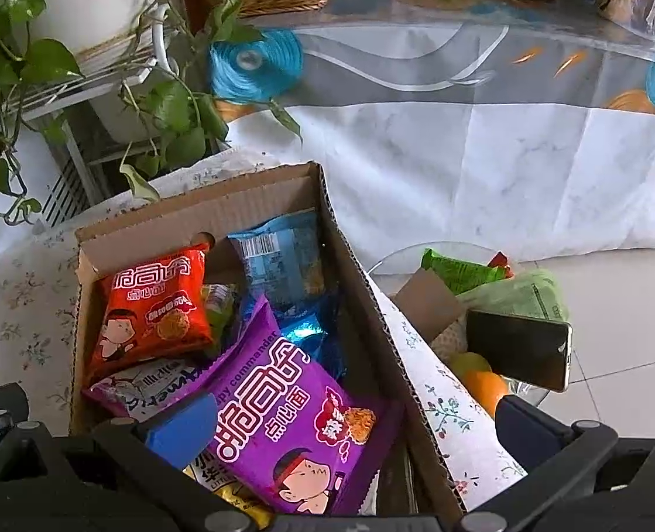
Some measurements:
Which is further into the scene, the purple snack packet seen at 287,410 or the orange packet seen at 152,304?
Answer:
The orange packet.
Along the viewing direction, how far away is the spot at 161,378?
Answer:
23.9 cm.
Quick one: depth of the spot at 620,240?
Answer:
67.7 cm.
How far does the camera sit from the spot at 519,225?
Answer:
64.5 cm.
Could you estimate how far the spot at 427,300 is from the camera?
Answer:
50.9 cm.
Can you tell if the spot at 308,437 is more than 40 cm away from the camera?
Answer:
Nope.
